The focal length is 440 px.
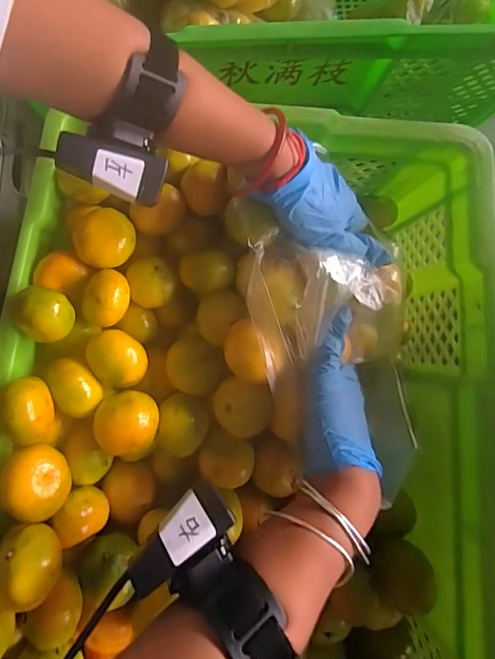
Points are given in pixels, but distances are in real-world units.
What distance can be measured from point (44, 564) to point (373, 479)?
0.23 metres

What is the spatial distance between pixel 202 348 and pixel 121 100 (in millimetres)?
220

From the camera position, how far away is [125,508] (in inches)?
15.76

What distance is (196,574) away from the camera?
11.37 inches

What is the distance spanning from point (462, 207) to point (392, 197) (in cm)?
11.6

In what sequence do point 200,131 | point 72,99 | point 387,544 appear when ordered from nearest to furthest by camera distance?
1. point 72,99
2. point 200,131
3. point 387,544

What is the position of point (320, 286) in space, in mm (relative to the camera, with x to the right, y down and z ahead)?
(48, -39, 331)

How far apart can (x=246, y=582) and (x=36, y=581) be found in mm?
147

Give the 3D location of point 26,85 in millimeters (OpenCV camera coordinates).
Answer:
(-126, -140, 209)

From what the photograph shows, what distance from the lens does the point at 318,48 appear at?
39.9 centimetres

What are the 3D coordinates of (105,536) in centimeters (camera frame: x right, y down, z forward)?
(-12.0, 15.5, 37.8)

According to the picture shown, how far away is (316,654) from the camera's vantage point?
477mm

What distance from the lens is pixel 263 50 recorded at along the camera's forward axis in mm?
391

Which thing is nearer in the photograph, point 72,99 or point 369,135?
point 72,99

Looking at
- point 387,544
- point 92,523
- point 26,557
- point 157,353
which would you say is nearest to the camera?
point 26,557

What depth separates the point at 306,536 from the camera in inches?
11.95

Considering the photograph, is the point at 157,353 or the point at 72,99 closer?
the point at 72,99

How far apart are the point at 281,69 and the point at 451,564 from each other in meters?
0.48

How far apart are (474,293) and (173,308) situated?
0.832ft

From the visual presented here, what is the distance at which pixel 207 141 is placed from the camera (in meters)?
0.26

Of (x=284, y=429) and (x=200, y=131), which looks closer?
(x=200, y=131)

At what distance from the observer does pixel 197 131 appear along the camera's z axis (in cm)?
25.3

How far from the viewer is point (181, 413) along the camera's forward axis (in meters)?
0.38
